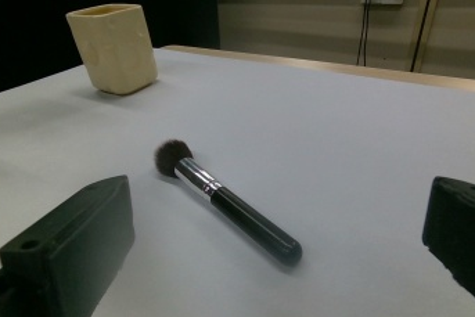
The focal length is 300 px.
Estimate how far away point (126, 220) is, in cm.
8.2
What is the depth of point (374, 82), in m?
0.407
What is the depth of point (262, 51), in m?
1.702
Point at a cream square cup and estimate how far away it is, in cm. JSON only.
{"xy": [108, 25], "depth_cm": 38.2}
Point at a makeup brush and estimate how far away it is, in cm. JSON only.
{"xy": [176, 164], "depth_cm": 25.6}
